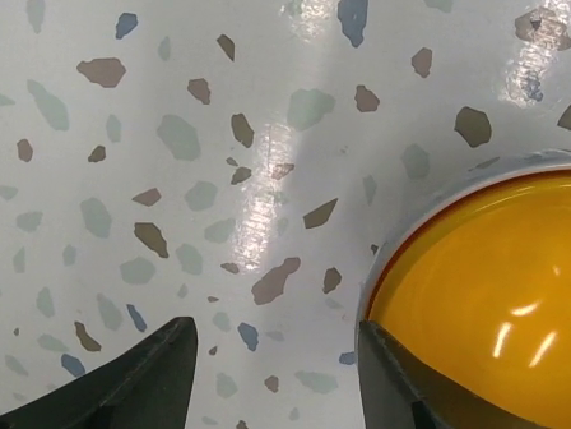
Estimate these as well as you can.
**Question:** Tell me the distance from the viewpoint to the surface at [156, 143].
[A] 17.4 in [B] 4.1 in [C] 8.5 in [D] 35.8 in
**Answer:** [C] 8.5 in

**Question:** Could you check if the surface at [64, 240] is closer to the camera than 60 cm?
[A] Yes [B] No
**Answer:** [A] Yes

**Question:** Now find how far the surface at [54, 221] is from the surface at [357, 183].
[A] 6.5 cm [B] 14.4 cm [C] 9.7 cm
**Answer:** [B] 14.4 cm

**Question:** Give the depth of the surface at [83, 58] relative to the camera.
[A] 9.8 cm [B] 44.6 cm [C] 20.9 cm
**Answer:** [C] 20.9 cm

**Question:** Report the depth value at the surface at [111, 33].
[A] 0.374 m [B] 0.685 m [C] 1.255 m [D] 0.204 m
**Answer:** [D] 0.204 m

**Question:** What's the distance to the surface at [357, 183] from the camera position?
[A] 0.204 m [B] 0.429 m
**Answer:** [A] 0.204 m

